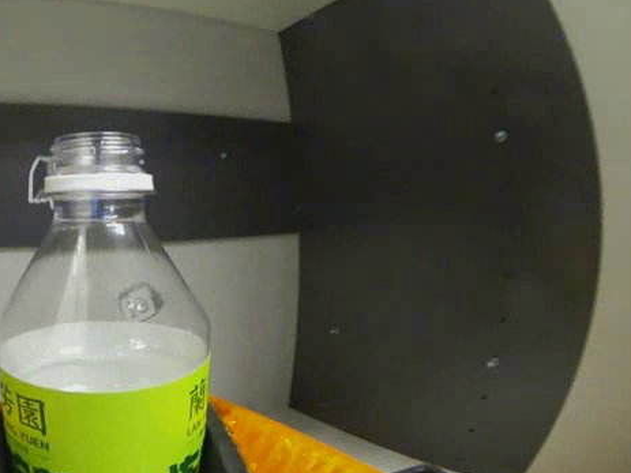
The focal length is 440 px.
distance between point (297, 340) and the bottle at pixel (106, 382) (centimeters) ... 35.7
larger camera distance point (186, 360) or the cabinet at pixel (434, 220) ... cabinet at pixel (434, 220)
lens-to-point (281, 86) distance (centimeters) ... 41.7
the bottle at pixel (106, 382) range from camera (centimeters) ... 9.1
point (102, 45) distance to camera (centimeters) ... 28.7
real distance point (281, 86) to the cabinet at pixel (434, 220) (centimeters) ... 21.7
